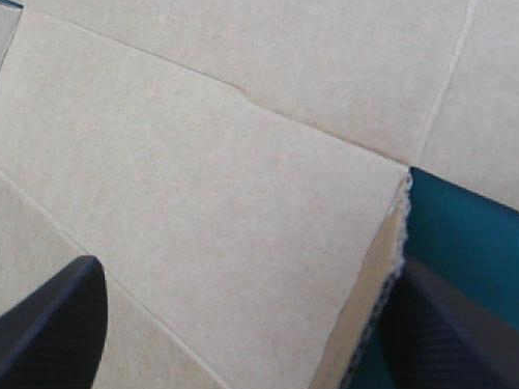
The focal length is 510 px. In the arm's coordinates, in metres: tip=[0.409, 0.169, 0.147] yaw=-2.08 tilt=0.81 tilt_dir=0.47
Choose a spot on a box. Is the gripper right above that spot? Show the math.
Box: pixel (212, 118)
Spot straight below the gripper: (372, 261)
Error right in the image ≈ -0.075 m
Error up in the image ≈ 0.053 m
Image right, in the arm's axes = (cos(yaw), sin(yaw)) = (cos(-2.08), sin(-2.08)) = (-0.487, -0.873)
Image up, in the arm's axes = (-sin(yaw), cos(yaw)) = (0.873, -0.487)
Move = error right × image right + error up × image up = -0.075 × (-0.487, -0.873) + 0.053 × (0.873, -0.487) = (0.083, 0.040) m
Goal = tip + move = (0.409, 0.169) + (0.083, 0.040) = (0.492, 0.209) m
Distance to move = √(0.083² + 0.040²) = 0.092 m
Lined up (within 0.02 m)? 0.092 ≥ 0.02, so no
